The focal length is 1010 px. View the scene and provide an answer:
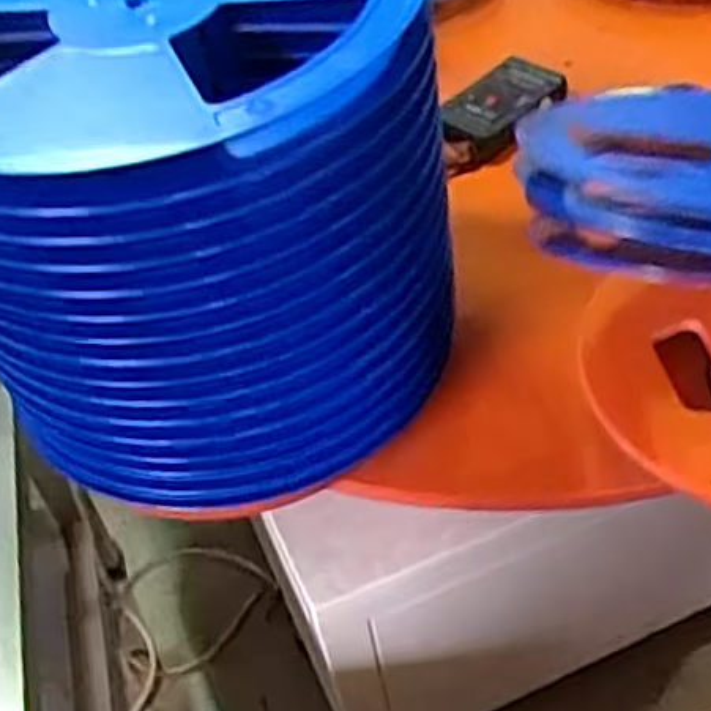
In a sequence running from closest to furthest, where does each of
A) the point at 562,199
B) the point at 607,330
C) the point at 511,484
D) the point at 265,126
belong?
the point at 265,126 < the point at 562,199 < the point at 511,484 < the point at 607,330

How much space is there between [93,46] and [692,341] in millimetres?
438

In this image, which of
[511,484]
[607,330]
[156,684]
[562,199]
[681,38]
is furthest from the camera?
[156,684]

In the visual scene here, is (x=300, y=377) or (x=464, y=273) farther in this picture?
(x=464, y=273)

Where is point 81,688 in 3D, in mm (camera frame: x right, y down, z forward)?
(-293, 357, 1079)

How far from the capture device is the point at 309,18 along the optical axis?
0.571 meters

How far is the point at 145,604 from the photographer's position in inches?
47.28

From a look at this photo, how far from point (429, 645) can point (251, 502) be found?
0.917 feet

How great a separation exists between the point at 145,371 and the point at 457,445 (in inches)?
9.82

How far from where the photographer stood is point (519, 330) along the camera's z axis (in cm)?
76.3

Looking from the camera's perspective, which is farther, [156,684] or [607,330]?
[156,684]

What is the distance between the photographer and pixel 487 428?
0.725 meters

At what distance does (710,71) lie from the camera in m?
1.024

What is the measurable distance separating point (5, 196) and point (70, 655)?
0.739 m

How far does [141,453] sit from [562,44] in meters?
0.652

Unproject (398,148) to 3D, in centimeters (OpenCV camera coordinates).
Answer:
(2.3, -10.8, 53.7)

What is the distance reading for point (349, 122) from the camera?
0.503 m

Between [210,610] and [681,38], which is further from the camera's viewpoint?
[210,610]

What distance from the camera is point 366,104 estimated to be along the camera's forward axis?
1.659 ft

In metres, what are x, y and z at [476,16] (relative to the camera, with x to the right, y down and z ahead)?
(0.133, -0.369, 1.120)

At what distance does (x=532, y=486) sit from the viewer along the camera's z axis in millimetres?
666

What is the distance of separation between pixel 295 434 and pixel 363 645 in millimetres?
241

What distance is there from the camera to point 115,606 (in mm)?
1139
